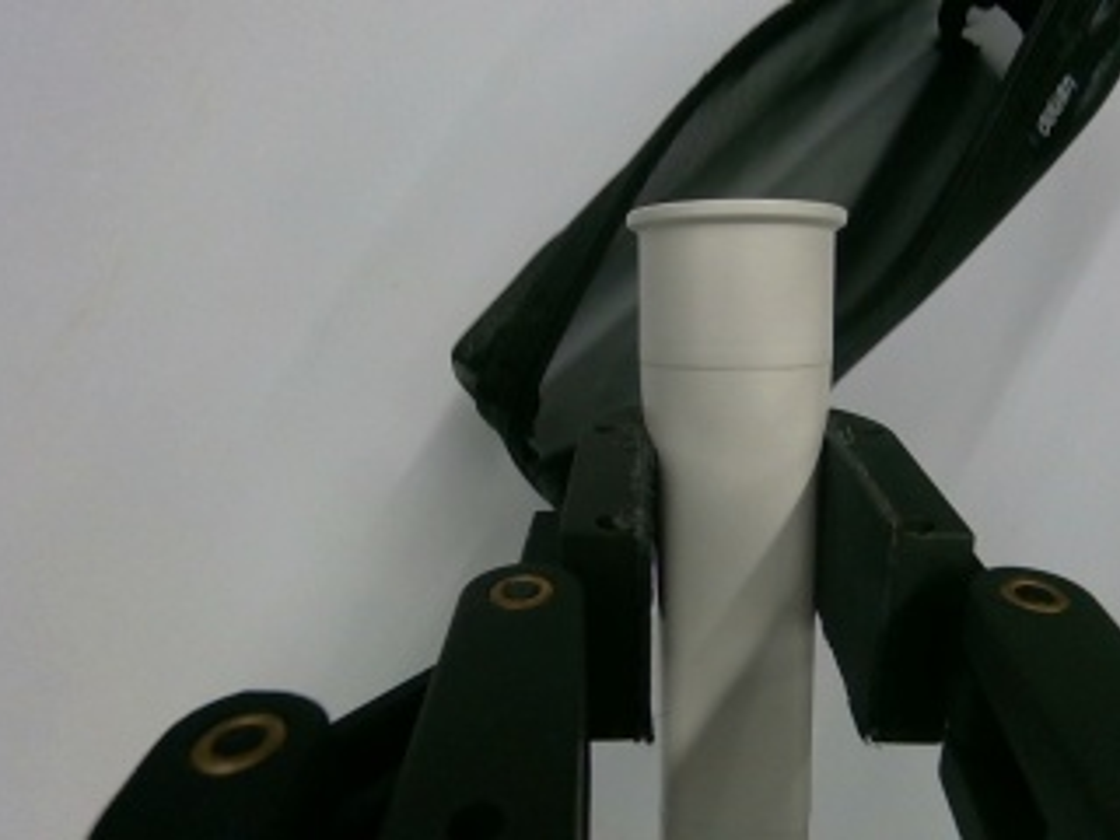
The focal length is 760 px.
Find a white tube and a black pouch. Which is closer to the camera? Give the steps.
White tube: pixel (733, 253), depth ≈ 8.6 cm
Black pouch: pixel (894, 110), depth ≈ 25.1 cm
Comparison: 8.6 < 25.1
Answer: white tube
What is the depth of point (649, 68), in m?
0.259
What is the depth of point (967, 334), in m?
0.233
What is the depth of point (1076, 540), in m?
0.219
